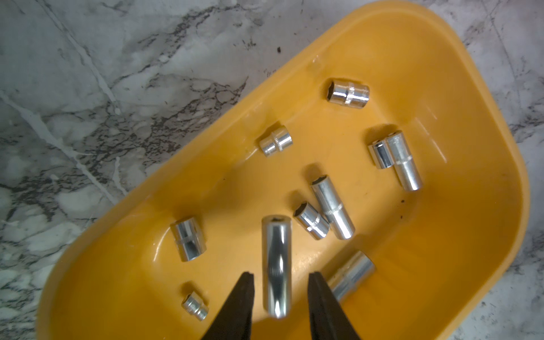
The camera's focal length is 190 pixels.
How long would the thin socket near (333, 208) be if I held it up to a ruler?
0.051 metres
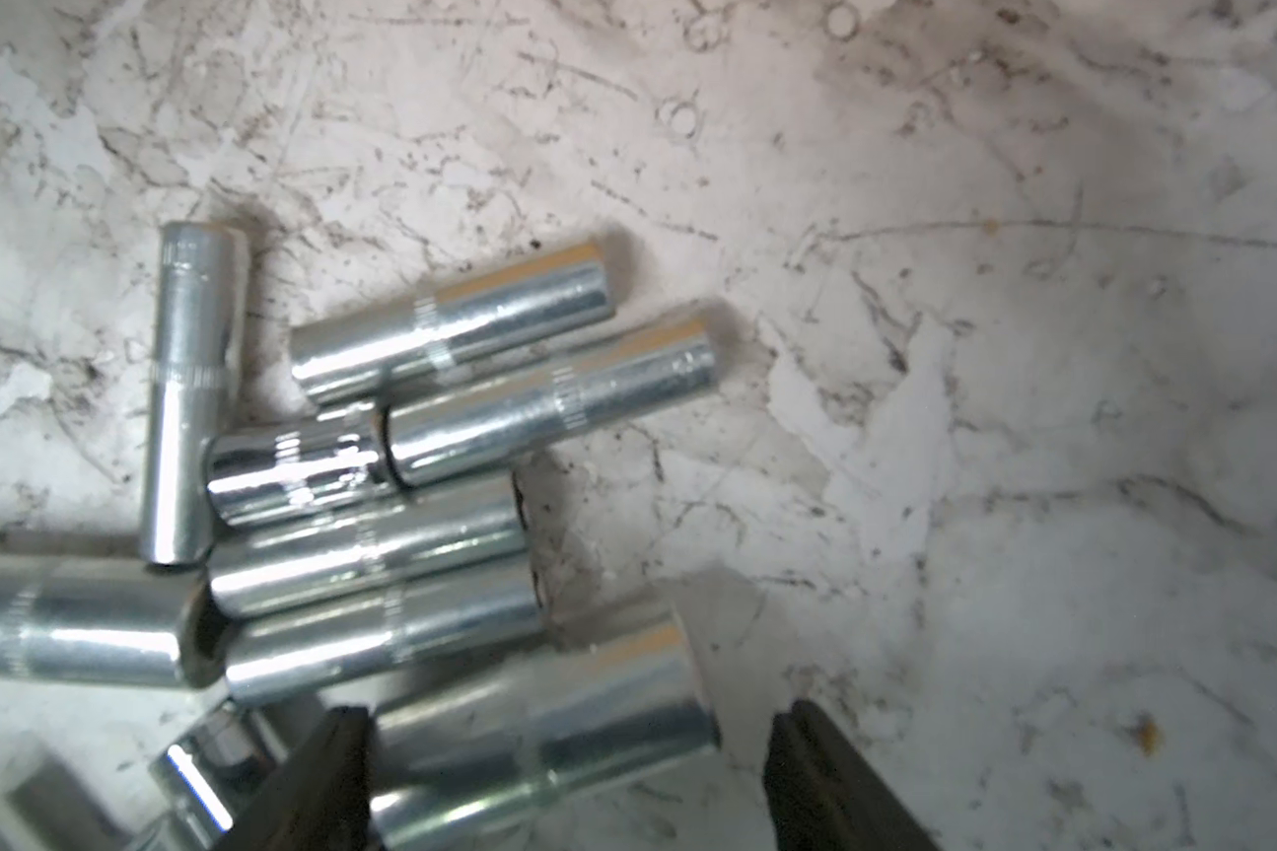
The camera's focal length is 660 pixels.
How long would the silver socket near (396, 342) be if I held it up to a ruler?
0.049 metres
